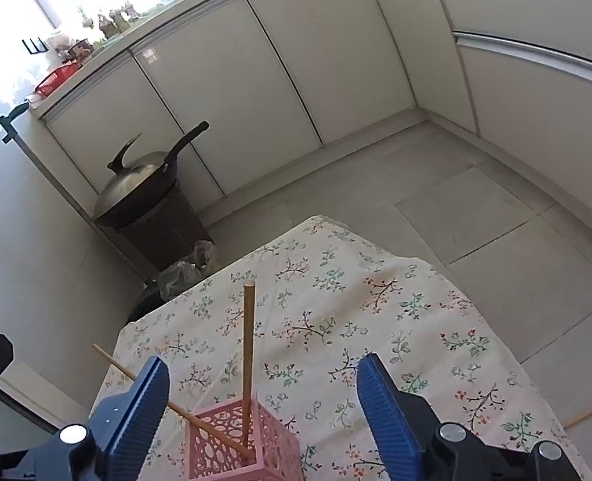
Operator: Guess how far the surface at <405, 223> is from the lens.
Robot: 93.5 centimeters.
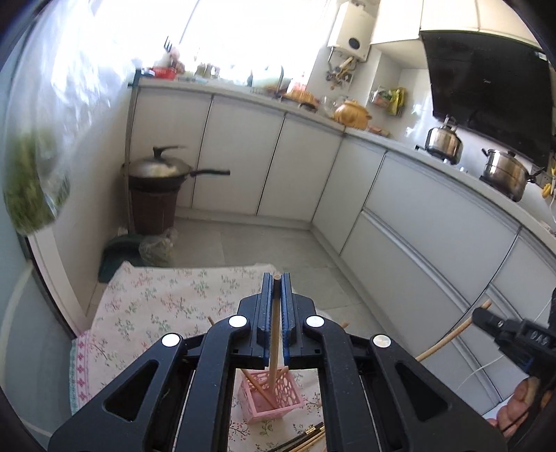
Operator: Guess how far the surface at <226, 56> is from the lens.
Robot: 121.4 centimeters.
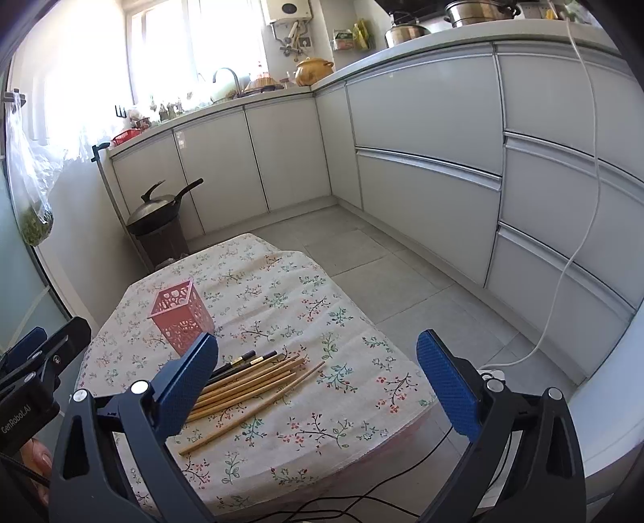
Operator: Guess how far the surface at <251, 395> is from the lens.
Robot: 28.9 centimeters.
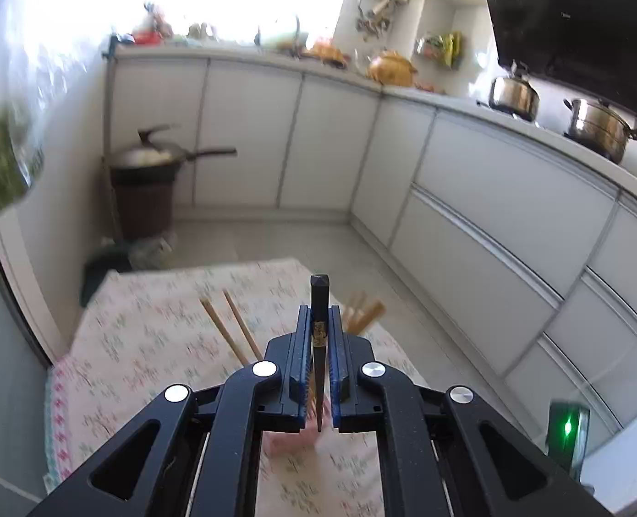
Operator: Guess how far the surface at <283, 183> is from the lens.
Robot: 129.2 centimeters.
